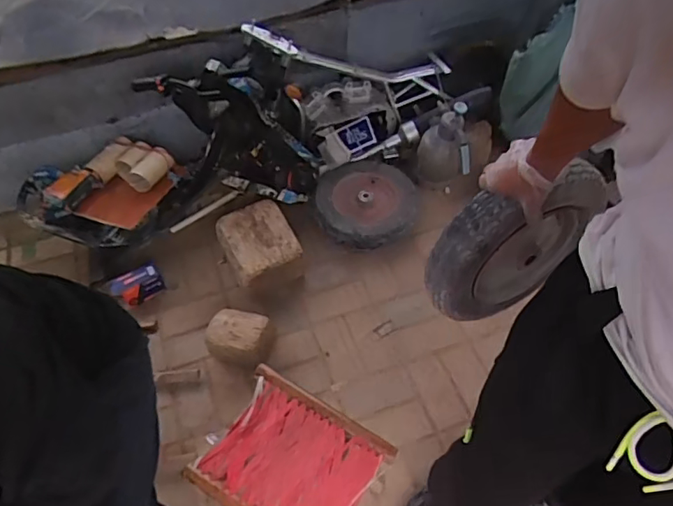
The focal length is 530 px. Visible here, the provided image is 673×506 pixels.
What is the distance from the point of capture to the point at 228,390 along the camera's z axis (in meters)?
1.33

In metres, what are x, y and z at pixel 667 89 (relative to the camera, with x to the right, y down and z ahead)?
(0.152, -0.075, 0.246)

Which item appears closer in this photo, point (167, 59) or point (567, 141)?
point (567, 141)

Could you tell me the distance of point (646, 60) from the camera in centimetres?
25.2

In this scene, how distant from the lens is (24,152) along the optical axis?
1.51 metres

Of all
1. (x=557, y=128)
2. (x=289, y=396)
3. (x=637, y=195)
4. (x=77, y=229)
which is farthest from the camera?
(x=77, y=229)

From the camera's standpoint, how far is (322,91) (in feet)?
5.20

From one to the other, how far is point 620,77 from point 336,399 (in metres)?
1.17

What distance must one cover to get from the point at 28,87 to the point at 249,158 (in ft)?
1.94

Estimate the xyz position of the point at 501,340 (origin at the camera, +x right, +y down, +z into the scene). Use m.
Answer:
(0.430, 0.228, 1.397)

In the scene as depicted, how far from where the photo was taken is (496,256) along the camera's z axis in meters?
0.84

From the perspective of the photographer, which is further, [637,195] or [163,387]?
[163,387]

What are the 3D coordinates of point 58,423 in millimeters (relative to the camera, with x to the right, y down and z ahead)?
(-325, 200, 625)

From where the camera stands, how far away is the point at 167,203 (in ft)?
4.97

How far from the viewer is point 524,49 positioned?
1.57 metres

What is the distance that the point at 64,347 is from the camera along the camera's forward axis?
2.354ft

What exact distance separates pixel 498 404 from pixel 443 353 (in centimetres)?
75.7

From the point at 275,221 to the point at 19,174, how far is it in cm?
76.1

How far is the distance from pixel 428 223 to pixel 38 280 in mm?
1080

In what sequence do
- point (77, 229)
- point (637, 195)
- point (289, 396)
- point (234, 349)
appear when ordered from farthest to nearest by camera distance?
1. point (77, 229)
2. point (234, 349)
3. point (289, 396)
4. point (637, 195)

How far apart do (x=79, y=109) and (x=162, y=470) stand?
3.165ft

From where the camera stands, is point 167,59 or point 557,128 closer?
point 557,128

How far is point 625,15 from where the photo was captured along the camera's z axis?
0.25m
